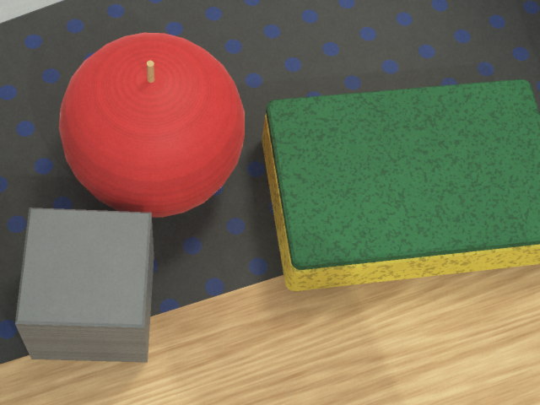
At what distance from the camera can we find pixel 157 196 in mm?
353

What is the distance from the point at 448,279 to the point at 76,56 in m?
0.182

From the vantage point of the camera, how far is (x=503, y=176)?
380 mm

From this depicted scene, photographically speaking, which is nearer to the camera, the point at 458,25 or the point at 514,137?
the point at 514,137

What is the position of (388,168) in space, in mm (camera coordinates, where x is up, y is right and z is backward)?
(13, 45, -377)

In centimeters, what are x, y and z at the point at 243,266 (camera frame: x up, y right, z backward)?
(-2.5, -1.0, -38.7)

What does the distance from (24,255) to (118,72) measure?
0.071 m

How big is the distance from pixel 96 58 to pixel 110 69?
0.037 feet

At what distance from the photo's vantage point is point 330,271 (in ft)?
1.204

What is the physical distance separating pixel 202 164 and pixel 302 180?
0.043 meters

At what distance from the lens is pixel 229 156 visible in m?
0.361

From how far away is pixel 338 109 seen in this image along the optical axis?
387mm

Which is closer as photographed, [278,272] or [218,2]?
[278,272]

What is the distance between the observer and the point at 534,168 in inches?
15.07

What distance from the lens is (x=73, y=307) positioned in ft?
1.080

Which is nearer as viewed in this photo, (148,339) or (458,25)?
(148,339)

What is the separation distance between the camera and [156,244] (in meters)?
0.388
